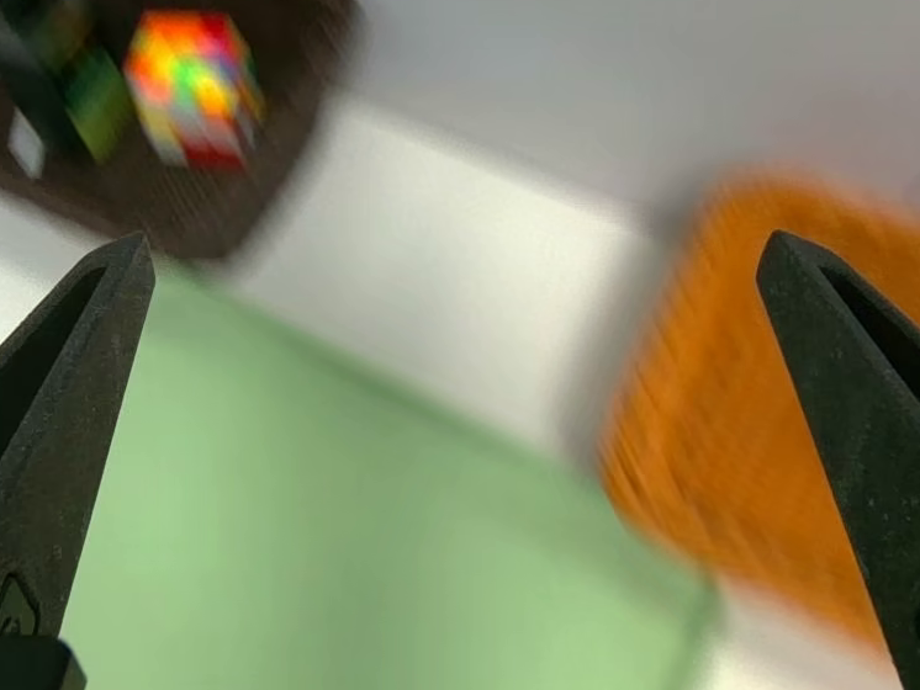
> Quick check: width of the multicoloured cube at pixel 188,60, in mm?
78 millimeters.
